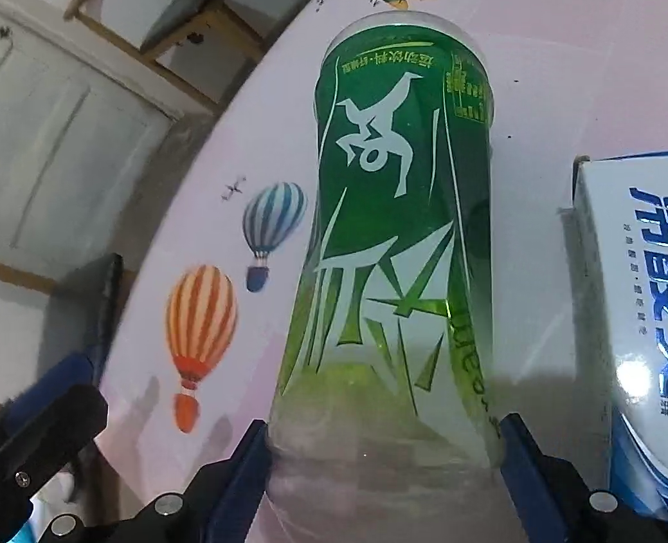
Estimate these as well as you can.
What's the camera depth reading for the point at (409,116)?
0.113 metres

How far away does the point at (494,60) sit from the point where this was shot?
0.175 metres

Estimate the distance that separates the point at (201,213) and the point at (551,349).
0.220 metres

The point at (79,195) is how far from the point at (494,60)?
1.572 metres

